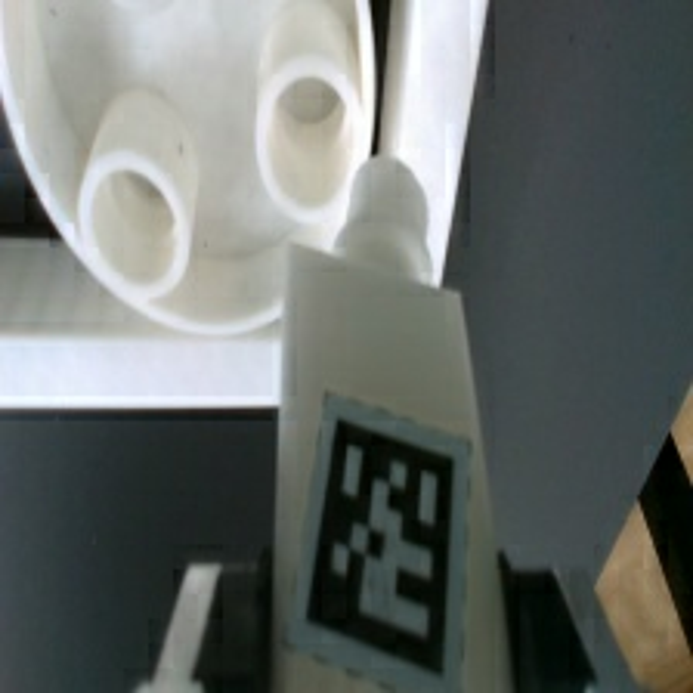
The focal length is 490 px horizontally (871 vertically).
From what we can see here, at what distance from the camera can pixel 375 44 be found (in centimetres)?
16.3

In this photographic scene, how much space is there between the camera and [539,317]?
0.224m

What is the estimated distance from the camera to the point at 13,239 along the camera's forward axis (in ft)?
0.598

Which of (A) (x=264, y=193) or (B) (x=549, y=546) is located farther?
(B) (x=549, y=546)

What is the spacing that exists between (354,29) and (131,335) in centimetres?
9.6

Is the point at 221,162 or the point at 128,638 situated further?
the point at 128,638

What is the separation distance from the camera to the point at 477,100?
17.8 cm

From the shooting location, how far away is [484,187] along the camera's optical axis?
0.633 feet

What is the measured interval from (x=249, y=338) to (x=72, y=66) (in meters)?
0.072

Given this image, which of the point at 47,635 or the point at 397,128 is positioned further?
the point at 47,635

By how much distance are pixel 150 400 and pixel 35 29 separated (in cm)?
7.7

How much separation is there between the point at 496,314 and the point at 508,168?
0.043m

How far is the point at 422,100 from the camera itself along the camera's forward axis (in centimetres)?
14.2

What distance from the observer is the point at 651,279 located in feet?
0.724

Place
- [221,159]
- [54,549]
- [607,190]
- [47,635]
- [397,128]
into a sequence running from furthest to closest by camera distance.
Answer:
1. [47,635]
2. [54,549]
3. [607,190]
4. [221,159]
5. [397,128]

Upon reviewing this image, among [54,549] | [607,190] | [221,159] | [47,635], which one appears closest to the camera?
[221,159]

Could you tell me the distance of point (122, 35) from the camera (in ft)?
0.492

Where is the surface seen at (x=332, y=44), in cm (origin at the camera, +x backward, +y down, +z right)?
(-13.8, -4.7, -0.5)

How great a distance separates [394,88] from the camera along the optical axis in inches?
5.65

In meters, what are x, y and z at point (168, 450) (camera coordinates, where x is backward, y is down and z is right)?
(-0.237, 0.030, -0.088)

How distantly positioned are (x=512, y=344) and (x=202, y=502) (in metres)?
0.162

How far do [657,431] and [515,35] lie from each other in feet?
0.557

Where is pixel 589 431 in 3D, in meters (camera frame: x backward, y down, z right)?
(-0.260, 0.027, 0.126)
